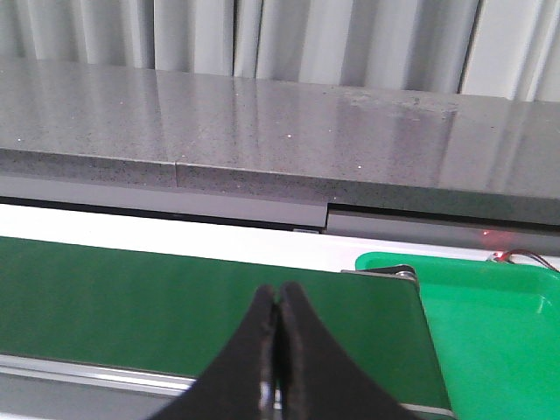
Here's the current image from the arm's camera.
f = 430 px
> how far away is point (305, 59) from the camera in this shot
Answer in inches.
The z-distance from the camera to point (305, 59) is 45 inches.
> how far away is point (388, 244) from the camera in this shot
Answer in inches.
The z-distance from the camera to point (388, 244) is 25 inches.
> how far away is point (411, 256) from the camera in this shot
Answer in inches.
The z-distance from the camera to point (411, 256) is 22 inches.
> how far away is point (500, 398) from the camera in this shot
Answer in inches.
The z-distance from the camera to point (500, 398) is 16 inches.
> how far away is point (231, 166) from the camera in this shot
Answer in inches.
The z-distance from the camera to point (231, 166) is 24 inches.
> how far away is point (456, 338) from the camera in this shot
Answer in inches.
The z-distance from the camera to point (456, 338) is 18 inches.
